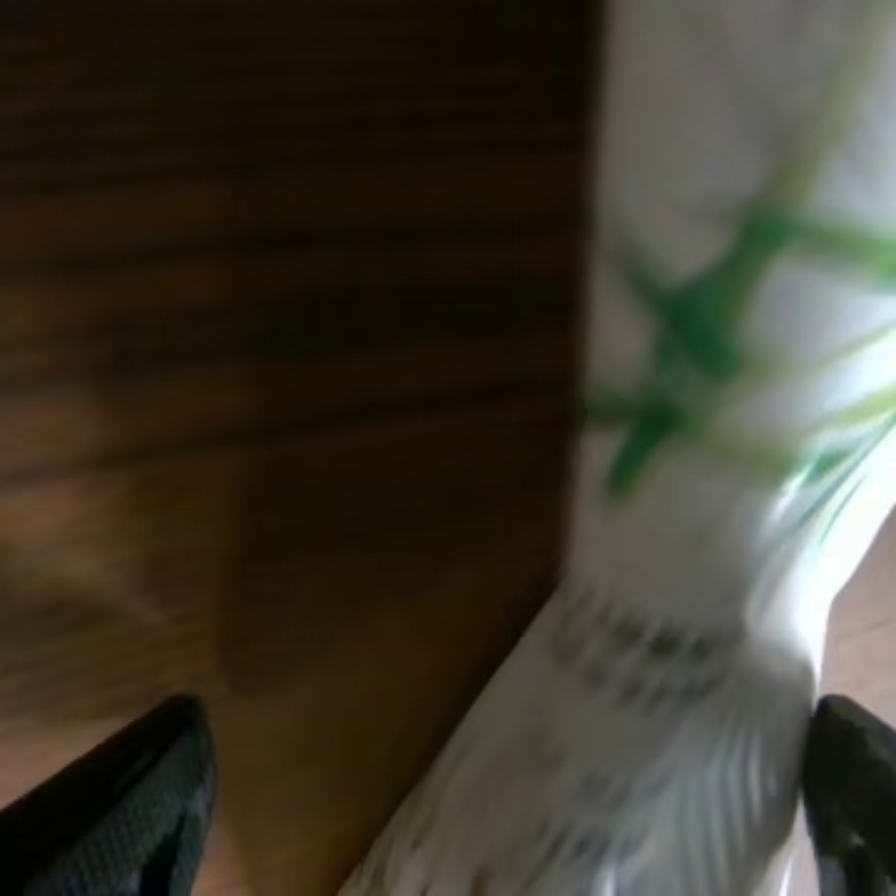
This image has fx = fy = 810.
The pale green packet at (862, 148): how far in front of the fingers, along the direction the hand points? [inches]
Around 0.9 in forward.
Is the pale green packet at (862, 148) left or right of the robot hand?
Right, as far as I can tell.
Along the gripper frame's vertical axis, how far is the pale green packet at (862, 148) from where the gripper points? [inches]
Move 2.5 in up.
